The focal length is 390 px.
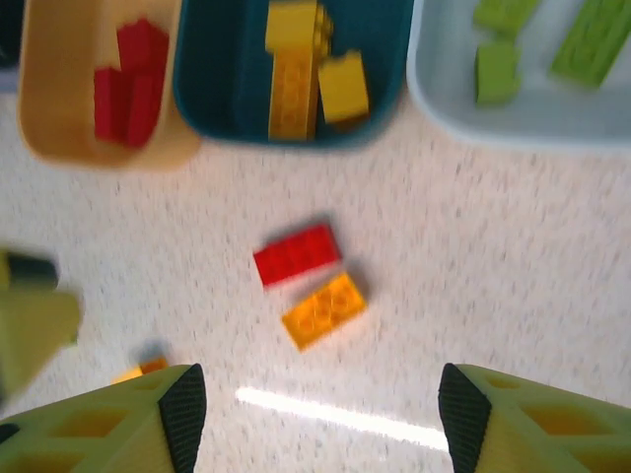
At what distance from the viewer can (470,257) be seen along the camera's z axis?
0.270 meters

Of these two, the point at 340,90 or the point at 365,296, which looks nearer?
the point at 340,90

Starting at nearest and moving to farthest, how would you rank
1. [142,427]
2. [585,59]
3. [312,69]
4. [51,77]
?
[142,427] → [585,59] → [312,69] → [51,77]

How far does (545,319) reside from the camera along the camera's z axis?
0.835 ft

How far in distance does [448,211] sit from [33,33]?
0.380m

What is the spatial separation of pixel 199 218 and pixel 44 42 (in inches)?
8.19

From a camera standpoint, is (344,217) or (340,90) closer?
(340,90)

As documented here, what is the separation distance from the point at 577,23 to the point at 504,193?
112mm

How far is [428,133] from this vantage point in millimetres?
281

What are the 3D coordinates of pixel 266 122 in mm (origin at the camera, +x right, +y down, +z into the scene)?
(-42, -98, 319)

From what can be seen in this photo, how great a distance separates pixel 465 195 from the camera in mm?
272

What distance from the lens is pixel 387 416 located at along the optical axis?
289 millimetres

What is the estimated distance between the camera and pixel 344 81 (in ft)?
0.872

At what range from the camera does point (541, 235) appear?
25.5 centimetres

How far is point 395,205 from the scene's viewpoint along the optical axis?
0.946ft

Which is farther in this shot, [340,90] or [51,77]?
[51,77]

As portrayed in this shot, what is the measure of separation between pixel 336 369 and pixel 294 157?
17.3 cm

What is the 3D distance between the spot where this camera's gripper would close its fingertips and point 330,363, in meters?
0.220

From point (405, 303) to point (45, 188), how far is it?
15.53 inches

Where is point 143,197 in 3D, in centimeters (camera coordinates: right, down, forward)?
(-16.6, -4.1, 36.8)

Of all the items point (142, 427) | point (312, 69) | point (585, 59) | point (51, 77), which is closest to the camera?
point (142, 427)

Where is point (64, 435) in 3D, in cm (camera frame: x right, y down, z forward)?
(-4.2, 3.3, 6.4)

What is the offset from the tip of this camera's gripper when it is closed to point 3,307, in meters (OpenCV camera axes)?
(-0.096, -0.014, 0.022)

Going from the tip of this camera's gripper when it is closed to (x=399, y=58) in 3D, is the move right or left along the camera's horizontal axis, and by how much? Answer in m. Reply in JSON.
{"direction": "right", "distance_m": 0.047}

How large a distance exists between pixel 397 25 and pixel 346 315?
21.8 centimetres

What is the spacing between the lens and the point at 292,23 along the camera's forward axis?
27.9 centimetres

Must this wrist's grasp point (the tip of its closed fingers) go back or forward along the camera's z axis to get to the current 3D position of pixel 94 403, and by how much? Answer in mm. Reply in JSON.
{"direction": "back", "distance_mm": 23}
